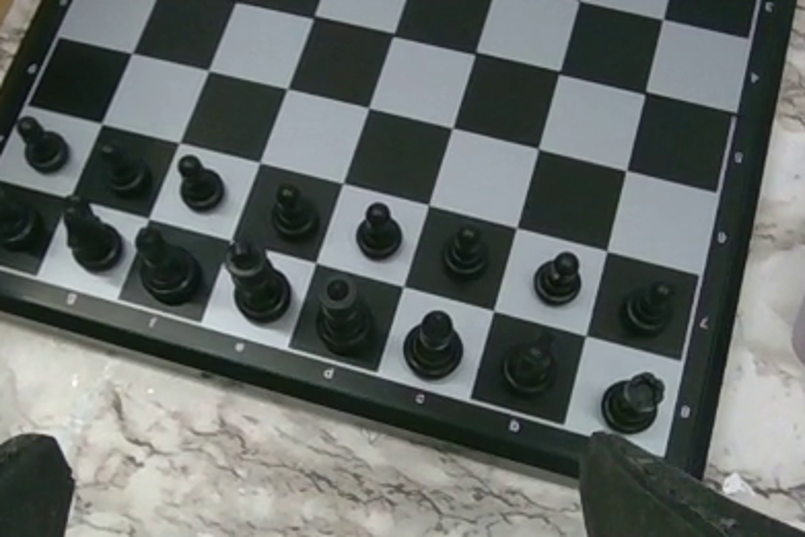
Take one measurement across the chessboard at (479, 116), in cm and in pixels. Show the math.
Real span ≈ 28.0 cm
Edge pixels: (30, 27), (761, 172)
Apparent span = √((761 - 30)² + (172 - 27)²) = 745 px
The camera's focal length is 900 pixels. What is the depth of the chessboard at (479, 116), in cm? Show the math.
Depth = focal length · real span / apparent span = 900 · 28.0 / 745 = 33.8 cm
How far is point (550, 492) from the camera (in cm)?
30.1
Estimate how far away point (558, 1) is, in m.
0.337
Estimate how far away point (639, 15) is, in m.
0.333
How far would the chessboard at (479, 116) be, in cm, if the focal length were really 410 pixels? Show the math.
Depth = focal length · real span / apparent span = 410 · 28.0 / 745 = 15.4 cm
